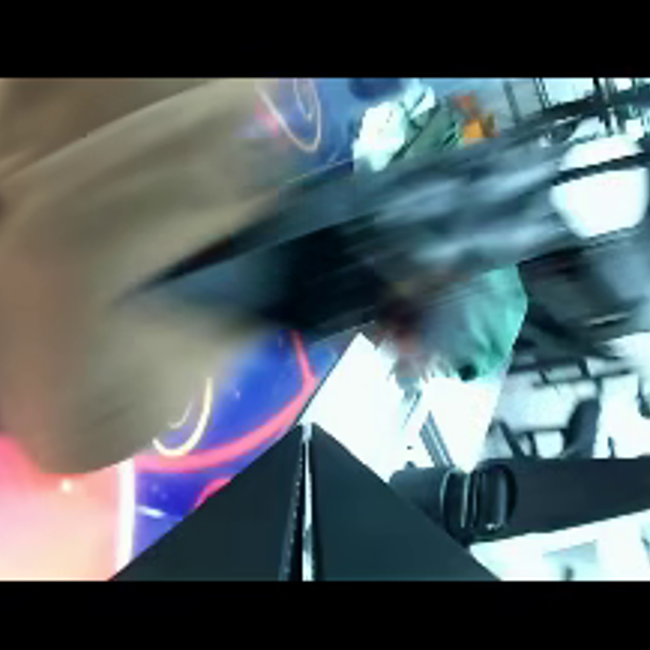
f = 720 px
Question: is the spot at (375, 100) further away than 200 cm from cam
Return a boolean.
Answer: false

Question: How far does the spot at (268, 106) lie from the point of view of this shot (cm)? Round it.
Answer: 74 cm

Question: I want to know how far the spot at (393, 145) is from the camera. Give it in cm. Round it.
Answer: 86 cm

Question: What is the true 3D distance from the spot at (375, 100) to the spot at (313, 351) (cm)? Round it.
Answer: 37 cm

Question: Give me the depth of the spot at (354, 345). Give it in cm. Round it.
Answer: 83 cm

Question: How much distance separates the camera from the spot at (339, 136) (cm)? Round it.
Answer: 85 cm

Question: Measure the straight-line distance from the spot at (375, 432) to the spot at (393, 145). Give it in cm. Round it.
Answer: 34 cm

